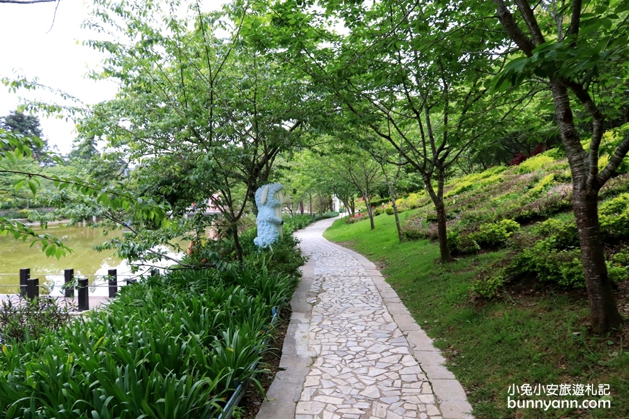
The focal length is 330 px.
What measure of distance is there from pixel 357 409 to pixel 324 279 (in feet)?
16.0

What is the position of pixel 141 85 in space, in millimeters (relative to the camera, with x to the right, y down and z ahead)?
(-3573, -2564, 6906)

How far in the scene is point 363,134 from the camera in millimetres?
7480

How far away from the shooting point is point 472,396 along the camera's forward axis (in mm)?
2854

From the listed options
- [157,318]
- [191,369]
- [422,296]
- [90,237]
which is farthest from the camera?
[90,237]

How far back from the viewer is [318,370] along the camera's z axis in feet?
11.3

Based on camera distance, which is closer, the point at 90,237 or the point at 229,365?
the point at 229,365

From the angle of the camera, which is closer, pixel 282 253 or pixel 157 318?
pixel 157 318

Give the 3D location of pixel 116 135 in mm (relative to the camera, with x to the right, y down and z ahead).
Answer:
(-3653, -1366, 6145)

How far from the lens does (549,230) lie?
523 centimetres

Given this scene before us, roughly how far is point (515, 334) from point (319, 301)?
318 centimetres

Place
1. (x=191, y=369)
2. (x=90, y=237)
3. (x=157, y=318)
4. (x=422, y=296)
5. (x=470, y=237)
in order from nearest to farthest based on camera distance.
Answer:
(x=191, y=369)
(x=157, y=318)
(x=422, y=296)
(x=470, y=237)
(x=90, y=237)

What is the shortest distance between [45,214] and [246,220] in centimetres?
319

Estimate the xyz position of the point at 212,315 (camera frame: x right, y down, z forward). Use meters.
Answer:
(-1.16, 1.21, 3.81)

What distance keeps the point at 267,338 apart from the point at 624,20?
4.20m

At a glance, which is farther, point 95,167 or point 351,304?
point 95,167

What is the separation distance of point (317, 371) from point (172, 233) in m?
2.62

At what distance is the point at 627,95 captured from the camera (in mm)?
5211

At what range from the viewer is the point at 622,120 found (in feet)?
40.0

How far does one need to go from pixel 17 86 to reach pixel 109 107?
181 centimetres

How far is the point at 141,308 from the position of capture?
4.00 m

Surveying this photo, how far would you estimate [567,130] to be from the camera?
9.48 feet

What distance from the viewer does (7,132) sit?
1.83m
